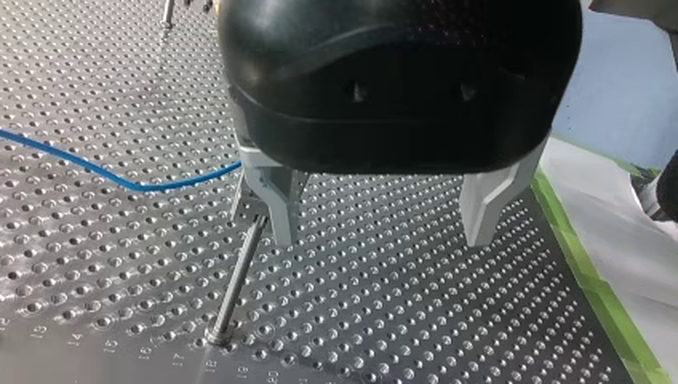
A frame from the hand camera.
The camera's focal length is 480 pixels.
- Checking: how far is the thin metal post at <239, 277> from my camera right now? [mm] Roughly is fine. Number only.
= 294
- Relative to the point at <45, 184>, how far back does the point at <191, 141> sit? [mm] Roughly is fine. Number only.
= 114
- From the camera, how far is the point at <16, 338>? [mm] Roughly is fine. Number only.
= 276
- I'd like the distance from the camera to the point at <315, 287>. [mm] Roughly is fine. Number only.
= 394
- How far away does the point at <438, 303> sit from the point where this was shot? [mm] Roughly is fine. Number only.
= 436
- I'm trying to tell which is farther from the camera, the point at <91, 223> or the point at <71, 68>.
= point at <71, 68>
- Any idea how far the point at <438, 303> is from the thin metal post at <239, 277>? [mm] Roughly is fine. Number only.
= 210
- If I drew a straight line from the point at <71, 68> to the point at <315, 287>, how long would it be? [mm] Roughly is fine. Number only.
= 355
